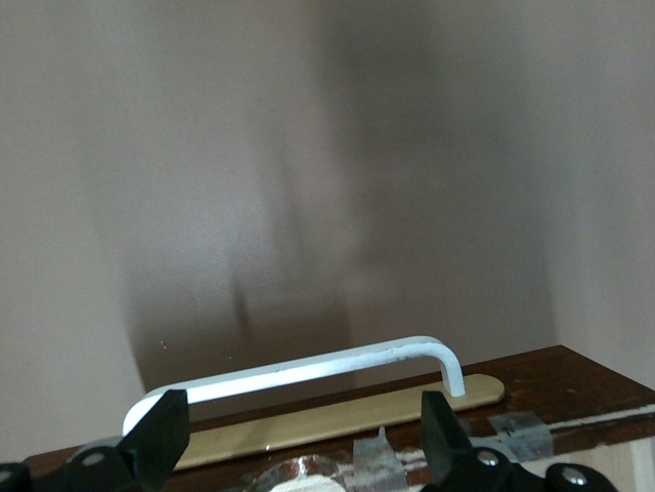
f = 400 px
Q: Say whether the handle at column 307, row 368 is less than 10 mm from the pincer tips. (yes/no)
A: No
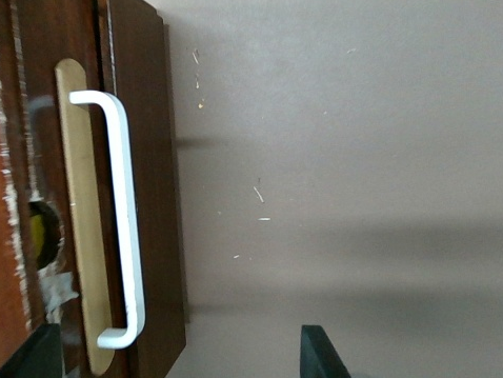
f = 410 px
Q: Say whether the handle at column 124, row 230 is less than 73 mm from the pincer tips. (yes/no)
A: No
